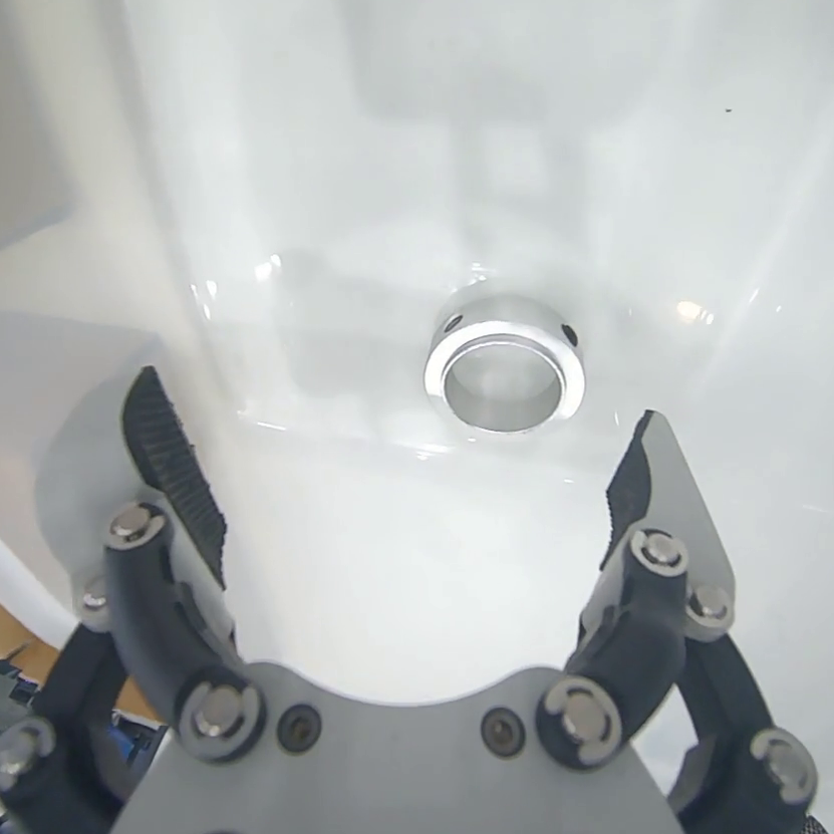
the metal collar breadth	4.8 centimetres
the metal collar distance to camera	15.8 centimetres
